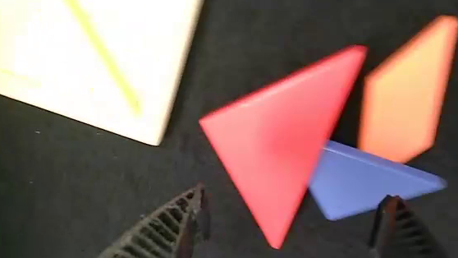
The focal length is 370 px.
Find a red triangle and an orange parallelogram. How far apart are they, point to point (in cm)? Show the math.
Red triangle: pixel (282, 140), depth ≈ 15.2 cm
Orange parallelogram: pixel (406, 92), depth ≈ 14.8 cm
Difference in the image plane ≈ 5.2 cm
Depth difference = 15.2 - 14.8 = 0.4 cm
Straight-line distance = √(difference in the image plane² + depth difference²) = √(5.2² + 0.4²) = 5.2 cm
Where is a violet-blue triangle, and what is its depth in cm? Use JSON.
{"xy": [369, 186], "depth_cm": 15.7}
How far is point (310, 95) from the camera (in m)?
0.14
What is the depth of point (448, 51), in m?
0.14
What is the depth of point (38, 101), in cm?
15.4
